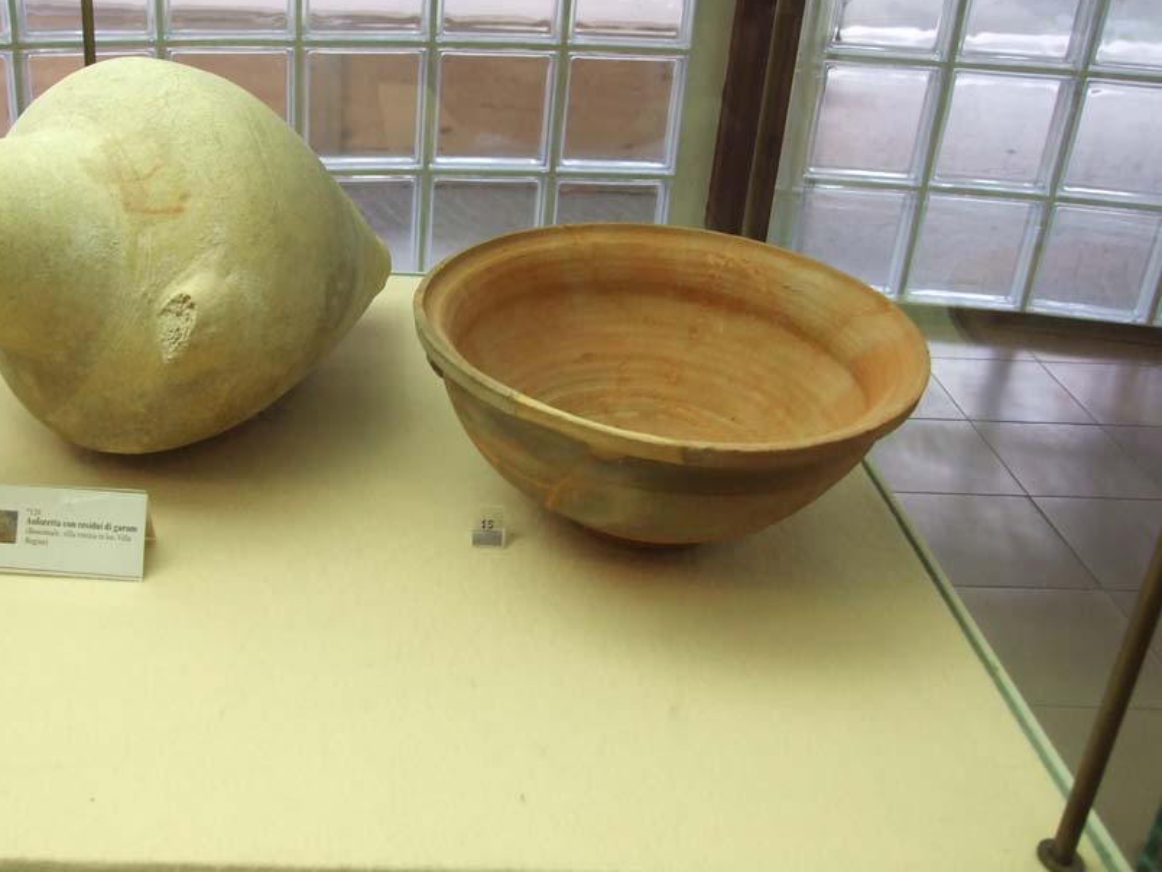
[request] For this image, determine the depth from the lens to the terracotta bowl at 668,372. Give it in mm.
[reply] ~1141 mm.
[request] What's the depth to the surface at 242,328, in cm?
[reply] ~100.0 cm.
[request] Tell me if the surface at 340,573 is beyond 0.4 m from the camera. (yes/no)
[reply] Yes.
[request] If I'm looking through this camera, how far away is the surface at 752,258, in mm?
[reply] ~1122 mm.
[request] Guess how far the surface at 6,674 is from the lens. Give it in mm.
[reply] ~925 mm.
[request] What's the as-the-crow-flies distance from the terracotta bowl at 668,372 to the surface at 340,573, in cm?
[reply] ~25.8 cm.
